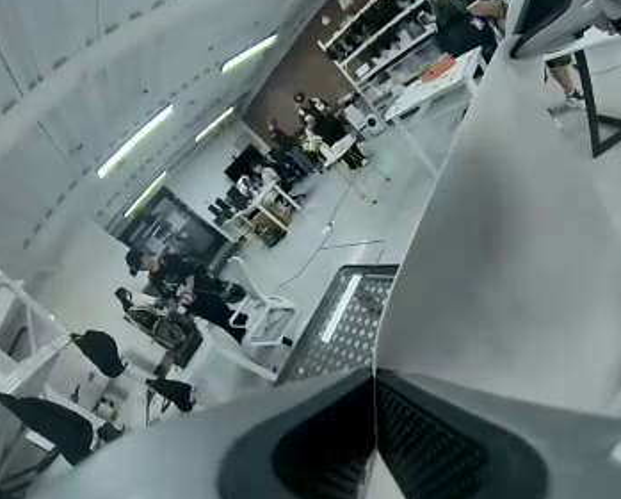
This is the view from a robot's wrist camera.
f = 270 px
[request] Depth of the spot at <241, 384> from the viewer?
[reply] 250.3 centimeters.
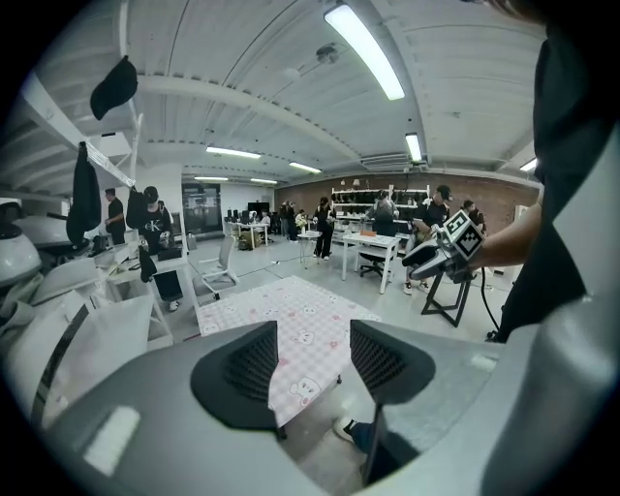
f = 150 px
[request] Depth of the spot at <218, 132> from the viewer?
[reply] 214.2 centimeters.
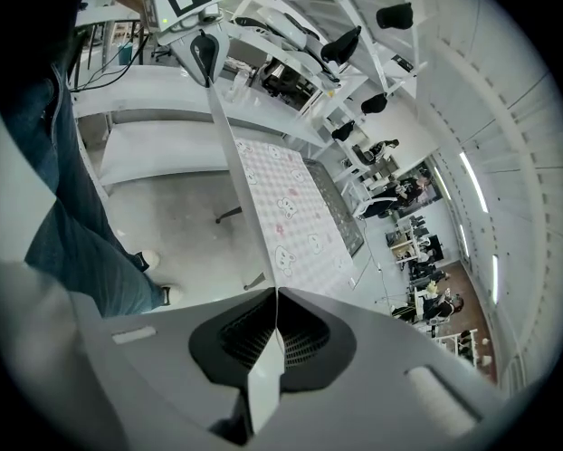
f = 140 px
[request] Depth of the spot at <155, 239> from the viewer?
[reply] 70.9 centimeters.
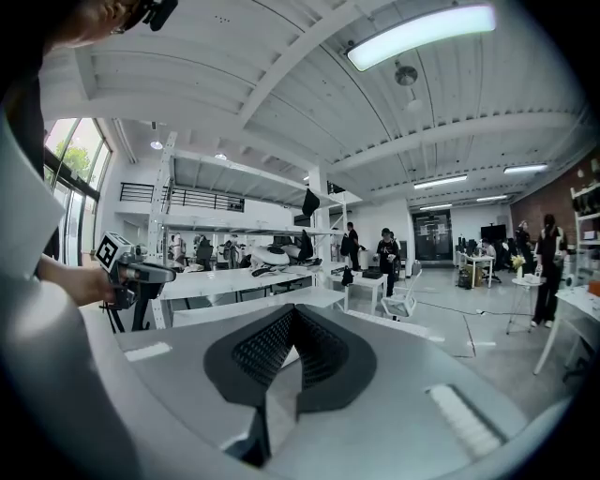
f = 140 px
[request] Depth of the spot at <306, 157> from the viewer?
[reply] 214.9 centimeters.
